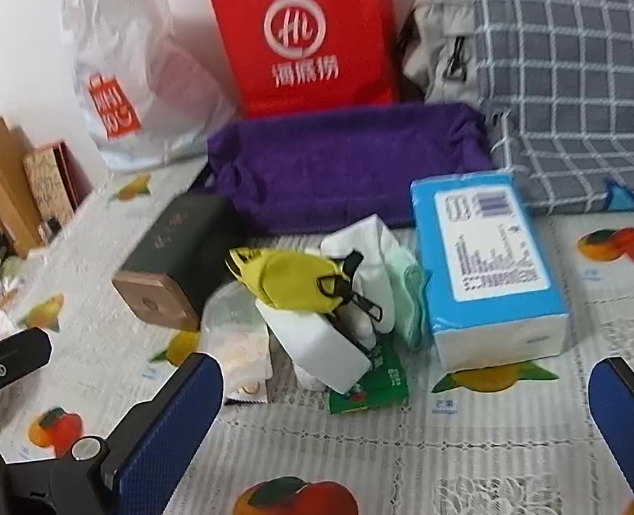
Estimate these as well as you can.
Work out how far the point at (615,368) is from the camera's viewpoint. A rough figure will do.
Approximately 84 mm.
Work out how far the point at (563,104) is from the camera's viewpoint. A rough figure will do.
Approximately 418 mm.
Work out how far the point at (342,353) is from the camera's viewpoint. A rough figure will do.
Approximately 262 mm.
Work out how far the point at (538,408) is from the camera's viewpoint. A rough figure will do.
Approximately 247 mm.
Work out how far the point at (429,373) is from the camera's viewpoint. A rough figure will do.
Approximately 293 mm.
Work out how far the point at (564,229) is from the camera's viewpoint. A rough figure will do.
Approximately 352 mm.
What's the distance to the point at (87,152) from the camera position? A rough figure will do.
Approximately 894 mm.
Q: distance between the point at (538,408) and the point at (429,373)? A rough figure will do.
My estimate is 82 mm.
